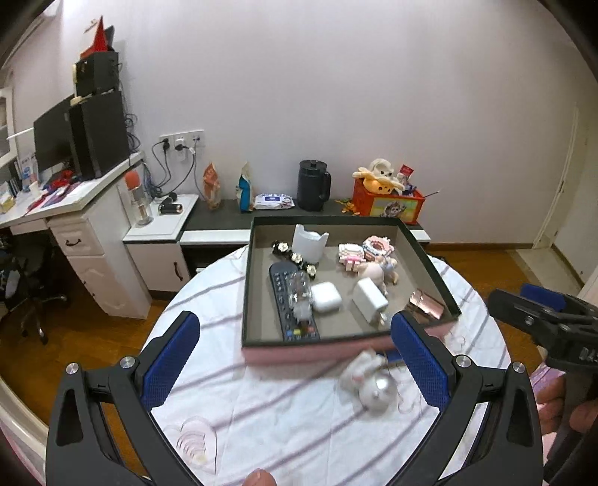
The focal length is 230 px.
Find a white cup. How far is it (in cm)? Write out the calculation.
Position in the image: (308, 243)
Edges: (292, 240), (324, 250)
Apparent span = √((324 − 292)² + (250 − 240)²) = 34 px
True span ≈ 5.2 cm
Distance = focal length × true span / apparent span = 230 × 5.2 / 34 = 35.2 cm
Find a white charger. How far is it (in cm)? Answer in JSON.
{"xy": [367, 299], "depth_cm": 28.5}
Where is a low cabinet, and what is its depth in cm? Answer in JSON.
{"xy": [221, 216], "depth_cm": 105.2}
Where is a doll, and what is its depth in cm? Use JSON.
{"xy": [375, 273], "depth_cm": 31.6}
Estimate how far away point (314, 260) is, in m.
0.369
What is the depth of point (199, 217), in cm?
104.6
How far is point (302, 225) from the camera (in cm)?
38.3
